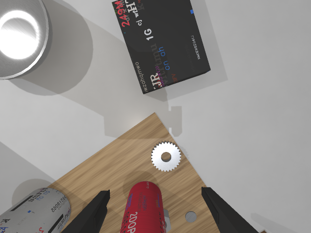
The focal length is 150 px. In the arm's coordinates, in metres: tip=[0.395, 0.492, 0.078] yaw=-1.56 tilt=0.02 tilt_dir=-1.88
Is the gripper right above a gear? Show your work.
Gear: at (169, 162)
Spot straight below the gripper: (153, 147)
Offset right in the picture ≈ 0.025 m
Offset up in the picture ≈ -0.020 m
Picture right, in the arm's axes = (cos(yaw), sin(yaw)) = (cos(-1.56), sin(-1.56)) = (0.011, -1.000)
Picture up, in the arm's axes = (-sin(yaw), cos(yaw)) = (1.000, 0.011)
Move = offset right × picture right + offset up × picture up = 0.025 × (0.011, -1.000) + (-0.020) × (1.000, 0.011) = (-0.020, -0.025) m
Goal = tip + move = (0.395, 0.492) + (-0.020, -0.025) = (0.375, 0.467) m
Length of the move = √((-0.020)² + (-0.025)²) = 0.032 m
Lined up (within 0.02 m)? 0.032 ≥ 0.02, so no
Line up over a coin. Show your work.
Coin: at (190, 216)
Spot straight below the gripper: (153, 147)
Offset right in the picture ≈ 0.060 m
Offset up in the picture ≈ -0.118 m
Picture right, in the arm's axes = (cos(yaw), sin(yaw)) = (cos(-1.56), sin(-1.56)) = (0.011, -1.000)
Picture up, in the arm's axes = (-sin(yaw), cos(yaw)) = (1.000, 0.011)
Move = offset right × picture right + offset up × picture up = 0.060 × (0.011, -1.000) + (-0.118) × (1.000, 0.011) = (-0.117, -0.061) m
Goal = tip + move = (0.395, 0.492) + (-0.117, -0.061) = (0.278, 0.431) m
Length of the move = √((-0.117)² + (-0.061)²) = 0.132 m
Lined up before the move (within 0.02 m)? 0.132 ≥ 0.02, so no
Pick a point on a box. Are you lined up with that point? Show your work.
Box: at (162, 41)
Spot straight below the gripper: (153, 147)
Offset right in the picture ≈ 0.017 m
Offset up in the picture ≈ 0.156 m
Picture right, in the arm's axes = (cos(yaw), sin(yaw)) = (cos(-1.56), sin(-1.56)) = (0.011, -1.000)
Picture up, in the arm's axes = (-sin(yaw), cos(yaw)) = (1.000, 0.011)
Move = offset right × picture right + offset up × picture up = 0.017 × (0.011, -1.000) + 0.156 × (1.000, 0.011) = (0.156, -0.015) m
Goal = tip + move = (0.395, 0.492) + (0.156, -0.015) = (0.551, 0.477) m
Length of the move = √(0.156² + (-0.015)²) = 0.157 m
Lined up (within 0.02 m)? 0.157 ≥ 0.02, so no
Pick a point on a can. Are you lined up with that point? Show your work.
Can: at (144, 210)
Spot straight below the gripper: (153, 147)
Offset right in the picture ≈ -0.013 m
Offset up in the picture ≈ -0.052 m
Picture right, in the arm's axes = (cos(yaw), sin(yaw)) = (cos(-1.56), sin(-1.56)) = (0.011, -1.000)
Picture up, in the arm's axes = (-sin(yaw), cos(yaw)) = (1.000, 0.011)
Move = offset right × picture right + offset up × picture up = -0.013 × (0.011, -1.000) + (-0.052) × (1.000, 0.011) = (-0.052, 0.012) m
Goal = tip + move = (0.395, 0.492) + (-0.052, 0.012) = (0.343, 0.504) m
Length of the move = √((-0.052)² + 0.012²) = 0.053 m
Lined up (within 0.02 m)? 0.053 ≥ 0.02, so no
